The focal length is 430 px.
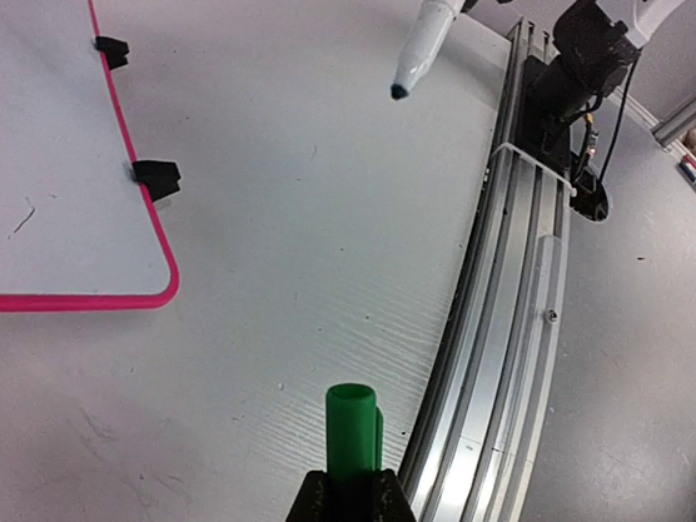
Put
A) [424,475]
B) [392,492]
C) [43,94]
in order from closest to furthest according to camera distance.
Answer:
[392,492]
[43,94]
[424,475]

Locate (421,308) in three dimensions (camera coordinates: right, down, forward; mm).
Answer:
(54, 35, 311)

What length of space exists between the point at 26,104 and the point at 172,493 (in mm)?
240

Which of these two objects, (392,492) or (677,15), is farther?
(677,15)

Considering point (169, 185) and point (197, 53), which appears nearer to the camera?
point (169, 185)

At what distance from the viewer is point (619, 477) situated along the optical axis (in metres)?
0.293

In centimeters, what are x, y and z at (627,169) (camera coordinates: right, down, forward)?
(37.8, -12.6, 48.4)

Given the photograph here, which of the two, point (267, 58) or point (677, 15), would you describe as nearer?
point (267, 58)

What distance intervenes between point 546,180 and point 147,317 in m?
0.387

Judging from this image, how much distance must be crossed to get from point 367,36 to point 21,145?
37.4cm

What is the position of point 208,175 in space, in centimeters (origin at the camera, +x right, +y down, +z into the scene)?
(-10.4, -6.3, 30.1)

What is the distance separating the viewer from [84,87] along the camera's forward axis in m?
0.238

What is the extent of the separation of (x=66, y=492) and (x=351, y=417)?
0.730ft

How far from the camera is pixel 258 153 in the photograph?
0.322 m

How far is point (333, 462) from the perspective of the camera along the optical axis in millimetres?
86

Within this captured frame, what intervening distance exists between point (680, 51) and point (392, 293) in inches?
23.85

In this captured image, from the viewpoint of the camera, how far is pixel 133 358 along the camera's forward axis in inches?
9.25

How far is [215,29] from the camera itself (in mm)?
368

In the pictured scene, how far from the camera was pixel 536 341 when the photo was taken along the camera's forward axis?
0.315m

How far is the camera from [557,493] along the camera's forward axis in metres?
0.271

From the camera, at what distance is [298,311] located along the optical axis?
0.282m

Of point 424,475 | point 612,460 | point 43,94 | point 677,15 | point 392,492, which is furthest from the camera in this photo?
point 677,15

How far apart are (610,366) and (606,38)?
0.319 metres
